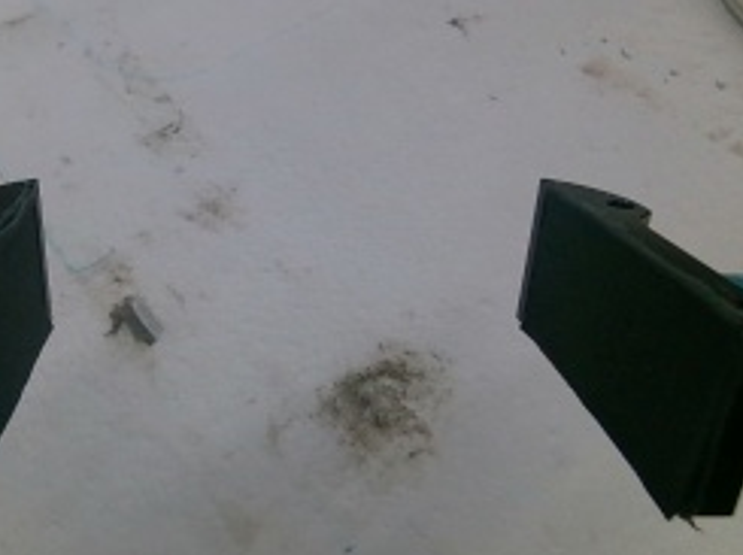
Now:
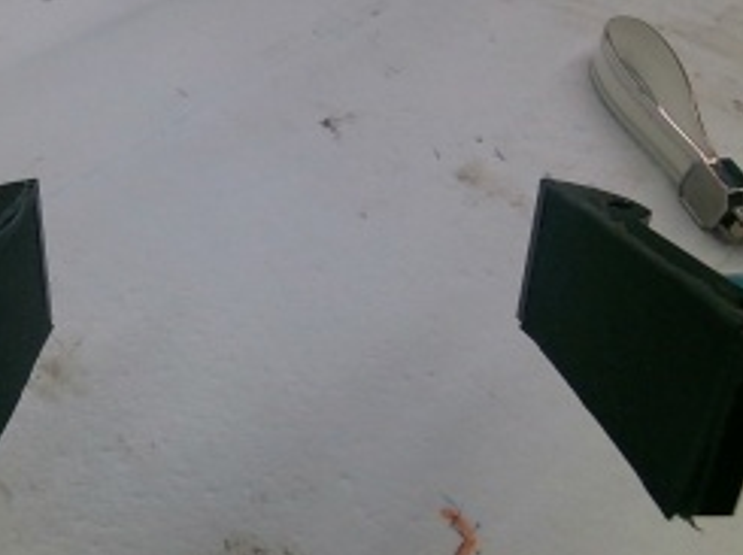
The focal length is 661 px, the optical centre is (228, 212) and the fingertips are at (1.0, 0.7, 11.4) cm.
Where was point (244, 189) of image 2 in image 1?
[377, 74]
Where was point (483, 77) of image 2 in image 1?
out of view
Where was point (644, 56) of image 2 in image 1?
out of view
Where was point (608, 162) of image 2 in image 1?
[735, 62]
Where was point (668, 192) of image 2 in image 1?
out of view
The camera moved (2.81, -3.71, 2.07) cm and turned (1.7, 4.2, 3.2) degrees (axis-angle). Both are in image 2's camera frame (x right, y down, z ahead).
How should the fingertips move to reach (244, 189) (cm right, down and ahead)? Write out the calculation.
In image 1: (377, 74)
Lens distortion: small
Without the rotation = (377, 74) rotated by (-1.7, -4.2, -3.2) degrees = (319, 89)
Parallax in y = 89 - 189 = -100 px
Pixels from centre = 89 - 212 = -123 px
Depth = (focal length · move down - pixels from centre · move ahead) / parallax = (661 · (-3.71) - (-123) · 2.07) / (-100) = (-2452.31 - (-254.61)) / (-100) = -2197.7 / (-100) = 22.0 cm
Right of the camera = (x - centre x) · depth / focal length = (244 - 228) · 22.0 / 661 = 0.5 cm
Down from the camera = (y - centre y) · depth / focal length = (189 - 212) · 22.0 / 661 = -0.8 cm
Offset = (right, down, depth) - fingertips = (0.5, -0.8, 22.0) - (1.0, 0.7, 11.4) = (-0.5, -1.5, 10.6) cm
Between the fingers? no
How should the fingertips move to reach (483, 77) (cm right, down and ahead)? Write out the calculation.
In image 1: out of view, so can't triangulate
Estimated depth ≈ 25.0 cm
Right of the camera = (x - centre x) · depth / focal length = (483 - 228) · 25.0 / 661 = 9.6 cm
Down from the camera = (y - centre y) · depth / focal length = (77 - 212) · 25.0 / 661 = -5.1 cm
Offset = (right, down, depth) - fingertips = (9.6, -5.1, 25.0) - (1.0, 0.7, 11.4) = (8.6, -5.8, 13.6) cm
Between the fingers? no
